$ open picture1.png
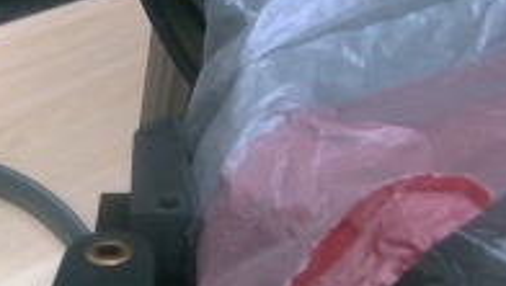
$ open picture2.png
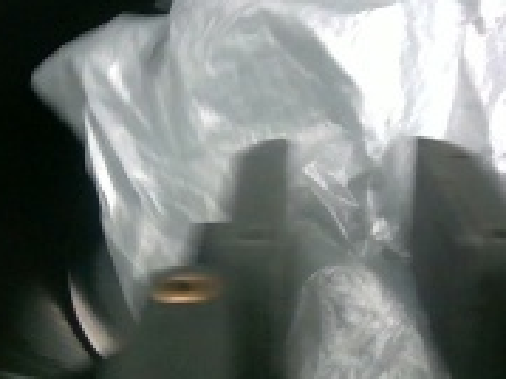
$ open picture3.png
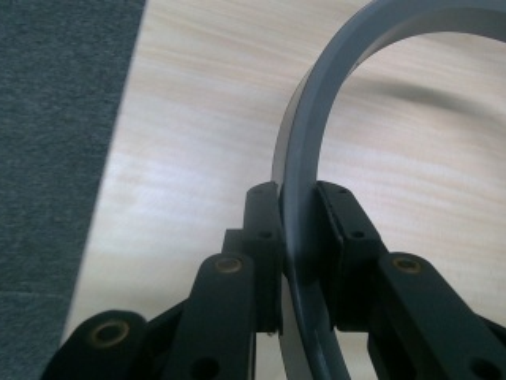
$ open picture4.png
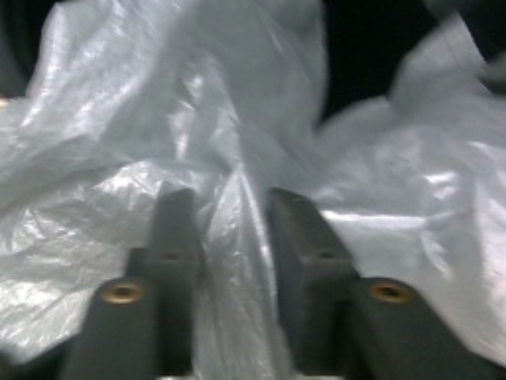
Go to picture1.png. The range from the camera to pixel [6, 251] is 33cm.
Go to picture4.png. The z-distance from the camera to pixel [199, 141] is 12cm.
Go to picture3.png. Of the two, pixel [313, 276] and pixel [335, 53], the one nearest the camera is pixel [313, 276].
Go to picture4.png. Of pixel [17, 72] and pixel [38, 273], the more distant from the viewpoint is pixel [17, 72].
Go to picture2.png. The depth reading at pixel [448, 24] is 12cm.
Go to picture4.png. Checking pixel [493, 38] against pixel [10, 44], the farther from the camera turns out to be pixel [493, 38].
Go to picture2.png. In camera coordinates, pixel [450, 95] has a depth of 11cm.
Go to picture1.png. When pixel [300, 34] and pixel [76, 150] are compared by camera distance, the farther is pixel [76, 150].
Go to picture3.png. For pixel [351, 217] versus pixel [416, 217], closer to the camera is pixel [351, 217].
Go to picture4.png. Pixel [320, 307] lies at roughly 8cm from the camera.
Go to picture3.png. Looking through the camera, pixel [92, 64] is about 86cm away.
